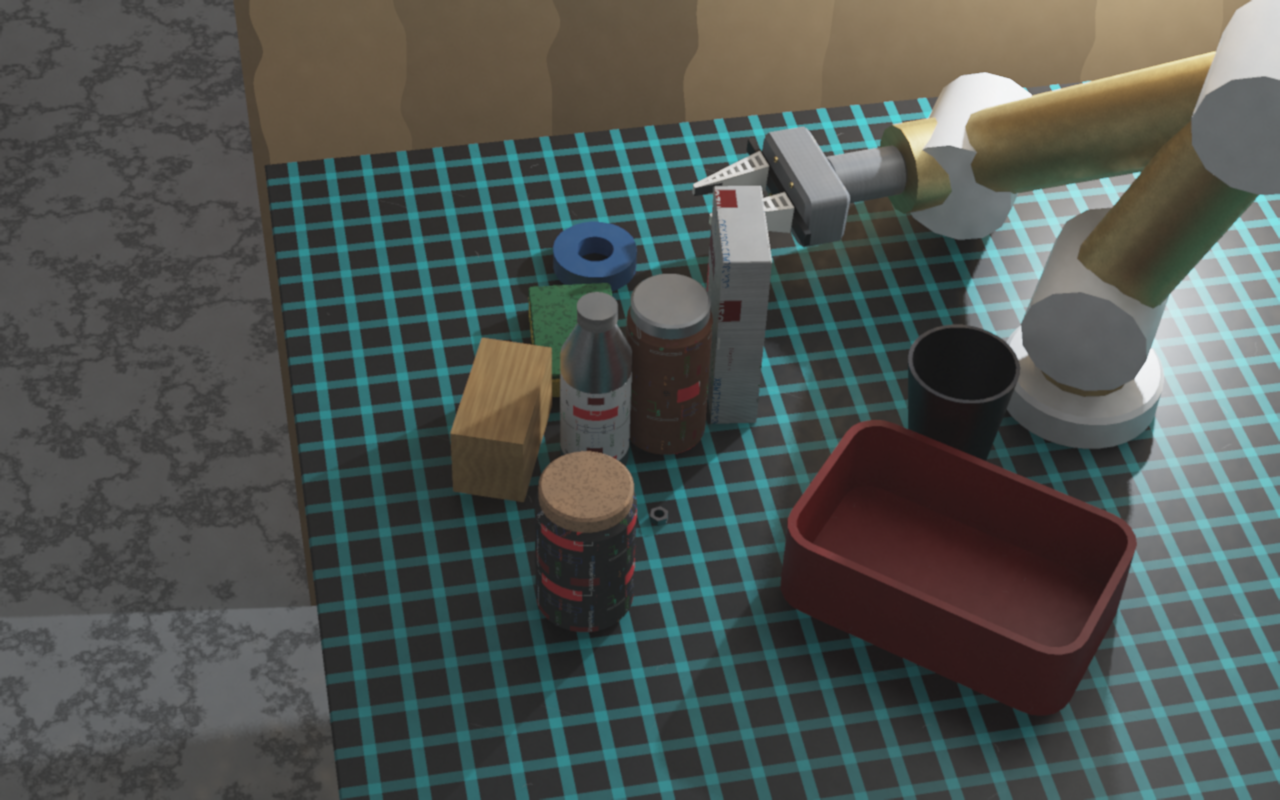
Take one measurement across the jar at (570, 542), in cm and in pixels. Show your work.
Physical size ~ 7.0 cm
Edges: (535, 542), (634, 542)
Size in the image = 634 - 535 = 99 px
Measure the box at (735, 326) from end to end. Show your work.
Physical size ~ 19.3 cm
Edges: (729, 422), (745, 186)
Size in the image = sqrt((745 - 729)**2 + (422 - 186)**2) = 237 px
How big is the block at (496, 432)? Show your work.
Physical size ~ 12.3 cm
Edges: (479, 494), (522, 344)
Size in the image = sqrt((522 - 479)**2 + (494 - 344)**2) = 156 px
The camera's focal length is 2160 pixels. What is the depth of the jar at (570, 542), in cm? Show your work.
Depth = focal length * physical size / size in the image = 2160 * 7.0 / 99 = 152.7 cm
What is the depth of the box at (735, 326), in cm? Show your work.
Depth = focal length * physical size / size in the image = 2160 * 19.3 / 237 = 175.9 cm
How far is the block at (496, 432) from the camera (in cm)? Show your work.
Depth = focal length * physical size / size in the image = 2160 * 12.3 / 156 = 170.3 cm
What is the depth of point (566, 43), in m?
2.07
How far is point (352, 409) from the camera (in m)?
1.73
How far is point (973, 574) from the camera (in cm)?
162.1
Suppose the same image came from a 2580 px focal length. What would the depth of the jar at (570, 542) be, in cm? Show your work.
Depth = focal length * physical size / size in the image = 2580 * 7.0 / 99 = 182.4 cm
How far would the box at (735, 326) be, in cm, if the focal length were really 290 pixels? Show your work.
Depth = focal length * physical size / size in the image = 290 * 19.3 / 237 = 23.6 cm
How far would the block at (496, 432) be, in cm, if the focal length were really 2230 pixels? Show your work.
Depth = focal length * physical size / size in the image = 2230 * 12.3 / 156 = 175.8 cm
